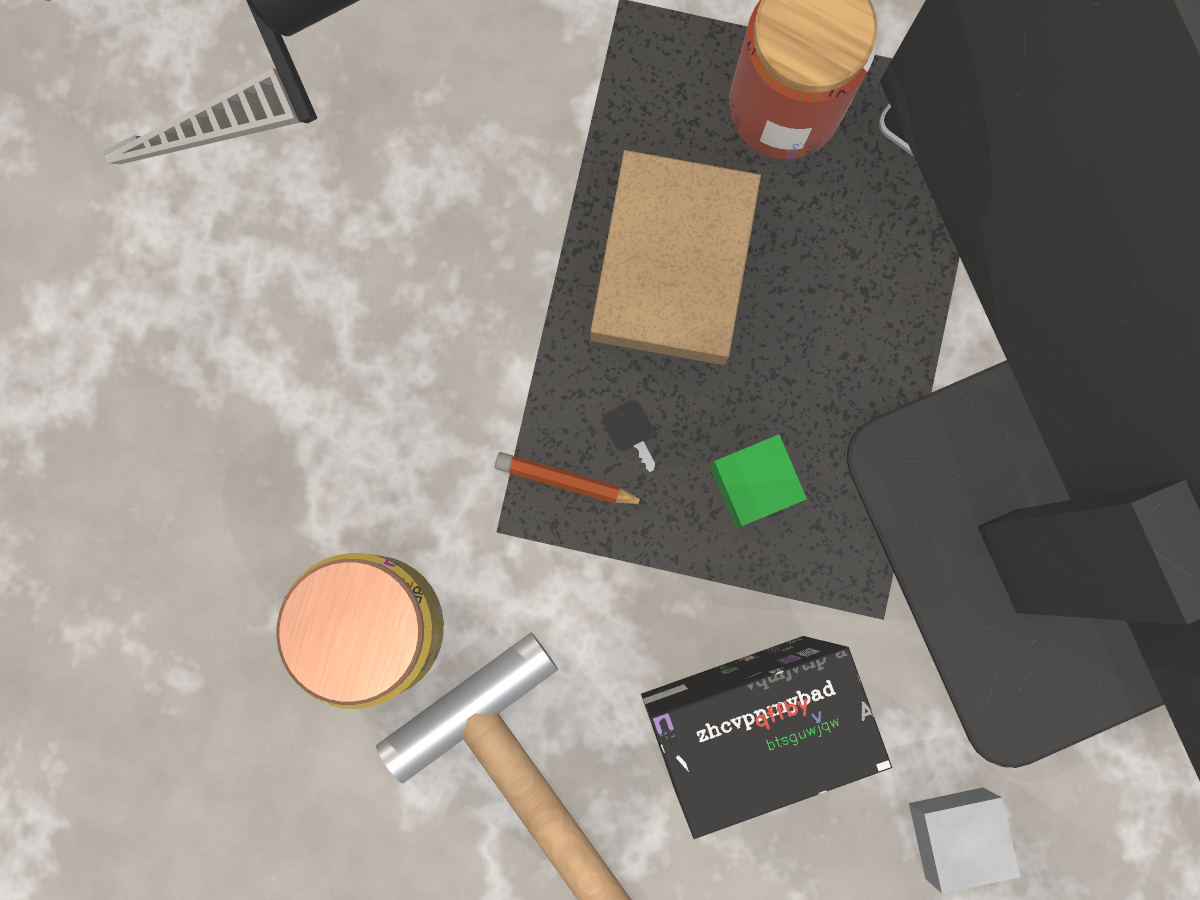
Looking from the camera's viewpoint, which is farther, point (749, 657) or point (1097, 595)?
point (749, 657)

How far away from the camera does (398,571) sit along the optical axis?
2.848ft

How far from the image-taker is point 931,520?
0.939 meters

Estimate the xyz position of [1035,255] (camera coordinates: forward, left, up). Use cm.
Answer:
(73.7, -20.0, 8.9)

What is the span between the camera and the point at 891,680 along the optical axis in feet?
3.089

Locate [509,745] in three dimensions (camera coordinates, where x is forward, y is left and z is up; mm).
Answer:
(915, 52, -168)

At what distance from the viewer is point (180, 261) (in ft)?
3.151

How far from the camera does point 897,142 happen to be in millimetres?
963

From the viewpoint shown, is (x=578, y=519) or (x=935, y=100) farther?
(x=578, y=519)

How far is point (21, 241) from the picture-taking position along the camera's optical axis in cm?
96.1

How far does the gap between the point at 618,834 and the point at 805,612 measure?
169 millimetres

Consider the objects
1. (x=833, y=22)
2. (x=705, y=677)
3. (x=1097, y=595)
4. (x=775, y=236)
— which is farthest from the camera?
(x=775, y=236)

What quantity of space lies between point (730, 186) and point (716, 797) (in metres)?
0.358

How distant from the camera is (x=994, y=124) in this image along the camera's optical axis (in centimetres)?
71.8

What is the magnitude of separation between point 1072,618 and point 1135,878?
0.155 metres

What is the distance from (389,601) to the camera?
84.9cm

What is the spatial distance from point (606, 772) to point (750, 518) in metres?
0.172

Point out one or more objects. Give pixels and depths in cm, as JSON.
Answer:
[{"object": "key", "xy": [630, 430], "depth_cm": 95.0}, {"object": "jar", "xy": [359, 629], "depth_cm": 84.8}]
